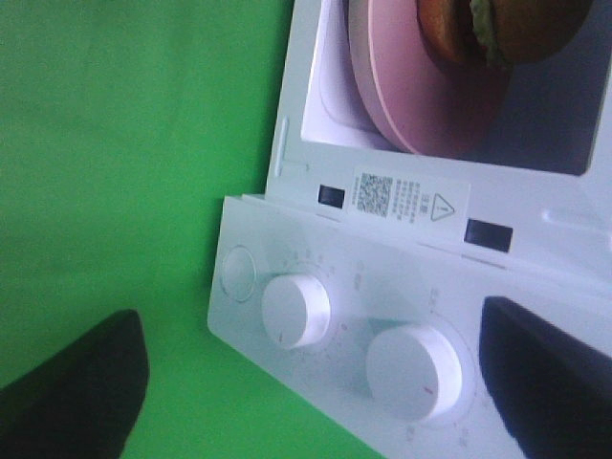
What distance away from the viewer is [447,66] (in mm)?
388

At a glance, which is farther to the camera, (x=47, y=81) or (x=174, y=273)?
(x=174, y=273)

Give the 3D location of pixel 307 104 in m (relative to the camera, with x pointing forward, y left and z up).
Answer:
(0.306, 0.000, 0.069)

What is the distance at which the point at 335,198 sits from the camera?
0.914 ft

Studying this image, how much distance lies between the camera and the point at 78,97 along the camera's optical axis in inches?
9.82

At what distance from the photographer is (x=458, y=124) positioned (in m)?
0.390

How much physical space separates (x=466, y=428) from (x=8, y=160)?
0.785ft

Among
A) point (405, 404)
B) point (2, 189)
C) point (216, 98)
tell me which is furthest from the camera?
point (216, 98)

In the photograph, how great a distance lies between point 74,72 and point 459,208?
203mm

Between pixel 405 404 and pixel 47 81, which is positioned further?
pixel 47 81

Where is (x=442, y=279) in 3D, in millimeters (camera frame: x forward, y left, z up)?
(200, -56, -28)

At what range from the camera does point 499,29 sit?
1.042ft

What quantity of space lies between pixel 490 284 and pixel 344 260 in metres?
0.070

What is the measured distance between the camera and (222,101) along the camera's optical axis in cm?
30.8

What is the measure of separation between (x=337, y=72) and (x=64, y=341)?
0.235 metres

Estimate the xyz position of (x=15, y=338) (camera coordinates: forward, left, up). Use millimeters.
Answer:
(257, 155, -67)

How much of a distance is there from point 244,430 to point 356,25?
326 millimetres

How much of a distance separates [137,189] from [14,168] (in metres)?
0.064

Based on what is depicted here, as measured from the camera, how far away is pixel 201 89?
0.296m

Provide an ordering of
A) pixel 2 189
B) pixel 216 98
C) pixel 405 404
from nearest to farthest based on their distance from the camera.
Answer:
pixel 405 404
pixel 2 189
pixel 216 98

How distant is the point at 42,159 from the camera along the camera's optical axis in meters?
0.245

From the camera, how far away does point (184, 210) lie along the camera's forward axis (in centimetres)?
30.9

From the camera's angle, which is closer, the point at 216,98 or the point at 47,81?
the point at 47,81
